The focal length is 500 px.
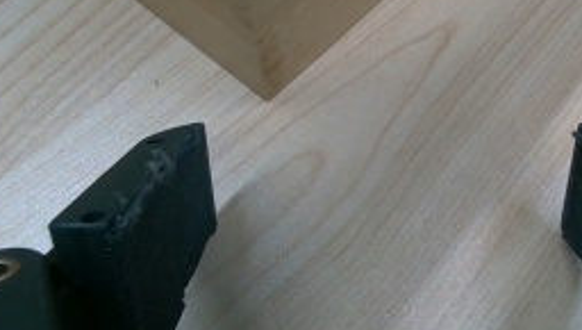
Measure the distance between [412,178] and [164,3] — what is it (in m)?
0.070

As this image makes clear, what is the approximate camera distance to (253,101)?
0.118 m

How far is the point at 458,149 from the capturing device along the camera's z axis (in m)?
0.109

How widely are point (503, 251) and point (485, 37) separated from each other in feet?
0.185

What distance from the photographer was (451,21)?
12.4 centimetres

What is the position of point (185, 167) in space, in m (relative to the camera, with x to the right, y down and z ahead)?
(-0.017, 0.000, 0.084)

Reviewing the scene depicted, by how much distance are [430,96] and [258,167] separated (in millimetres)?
44

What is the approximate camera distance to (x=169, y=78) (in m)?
0.122

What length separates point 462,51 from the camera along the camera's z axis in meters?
0.120

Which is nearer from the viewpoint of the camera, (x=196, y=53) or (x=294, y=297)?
(x=294, y=297)

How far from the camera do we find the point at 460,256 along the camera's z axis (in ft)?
0.323

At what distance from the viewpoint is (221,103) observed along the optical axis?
11.8 centimetres

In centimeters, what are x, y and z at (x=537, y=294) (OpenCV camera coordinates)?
(5.0, 2.6, 9.3)

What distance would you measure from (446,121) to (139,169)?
6.9 centimetres

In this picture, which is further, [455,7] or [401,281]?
[455,7]

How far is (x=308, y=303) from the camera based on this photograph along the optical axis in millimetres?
97

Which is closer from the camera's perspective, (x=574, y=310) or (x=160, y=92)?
(x=574, y=310)

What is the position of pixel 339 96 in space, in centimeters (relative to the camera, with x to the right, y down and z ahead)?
(1.2, -1.6, 11.7)

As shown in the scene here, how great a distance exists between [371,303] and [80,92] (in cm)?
8.2

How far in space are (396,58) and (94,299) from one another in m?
0.087

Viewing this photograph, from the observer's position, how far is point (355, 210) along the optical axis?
0.104 meters
